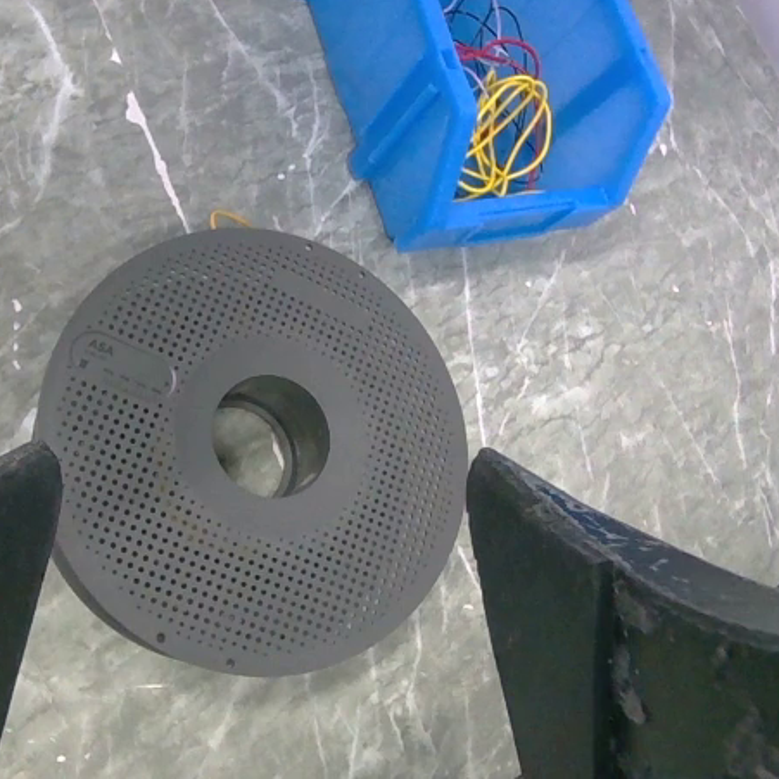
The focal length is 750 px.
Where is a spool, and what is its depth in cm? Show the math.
Pixel: (133, 470)
Endpoints: (251, 230), (251, 674)
Span in pixels = 674 - 230 = 444 px
Actual span ≈ 19.5 cm
Depth = focal length · actual span / span in pixels = 750 · 19.5 / 444 = 32.9 cm
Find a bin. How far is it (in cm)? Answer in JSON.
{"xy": [392, 95], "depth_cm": 40.5}
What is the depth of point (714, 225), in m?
0.582
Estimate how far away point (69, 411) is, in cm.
30.1
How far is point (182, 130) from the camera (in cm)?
43.5
